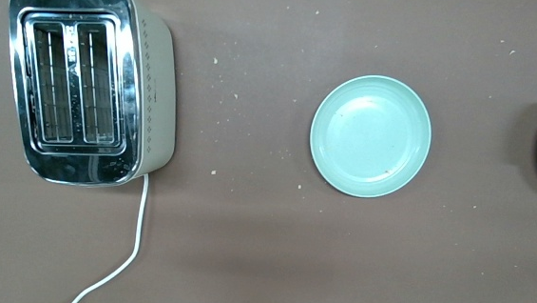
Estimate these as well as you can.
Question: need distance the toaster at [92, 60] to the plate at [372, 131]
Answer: Estimated: 43 cm.

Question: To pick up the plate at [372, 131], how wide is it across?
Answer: My estimate is 20 cm.

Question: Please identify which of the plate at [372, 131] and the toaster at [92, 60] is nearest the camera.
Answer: The toaster is closer.

